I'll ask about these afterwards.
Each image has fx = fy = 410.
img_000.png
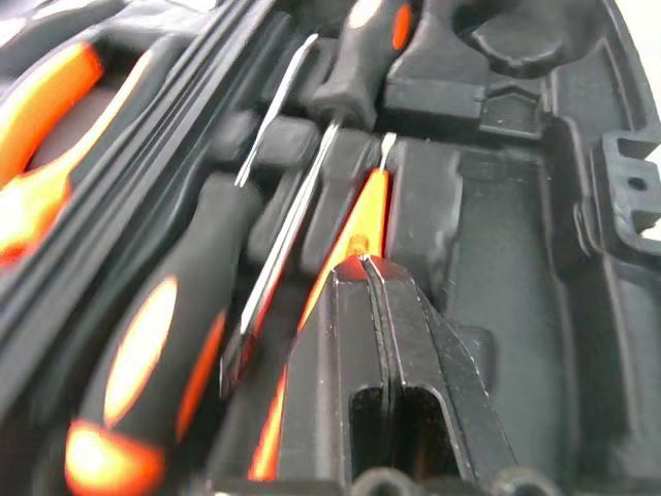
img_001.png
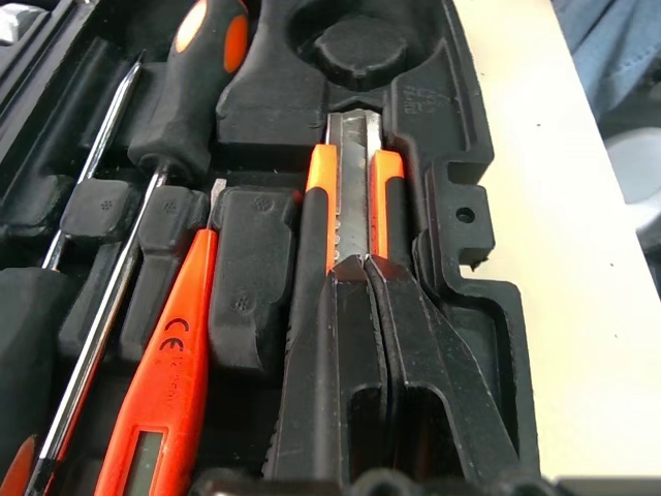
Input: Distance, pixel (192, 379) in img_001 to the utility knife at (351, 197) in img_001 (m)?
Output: ~0.068 metres
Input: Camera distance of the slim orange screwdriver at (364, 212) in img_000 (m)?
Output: ~0.115 metres
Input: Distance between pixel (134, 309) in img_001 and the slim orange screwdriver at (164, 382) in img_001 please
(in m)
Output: ~0.024 metres
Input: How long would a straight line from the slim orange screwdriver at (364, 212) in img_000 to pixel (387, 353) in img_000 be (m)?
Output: ~0.055 metres
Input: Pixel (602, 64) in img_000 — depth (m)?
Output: ~0.150 metres
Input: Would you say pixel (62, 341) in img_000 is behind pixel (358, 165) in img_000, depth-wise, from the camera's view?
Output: no
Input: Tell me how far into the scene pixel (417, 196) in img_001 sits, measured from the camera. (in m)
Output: ~0.118 metres
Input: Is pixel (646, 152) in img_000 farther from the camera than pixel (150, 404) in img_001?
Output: yes
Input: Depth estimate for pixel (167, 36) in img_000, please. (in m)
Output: ~0.161 metres
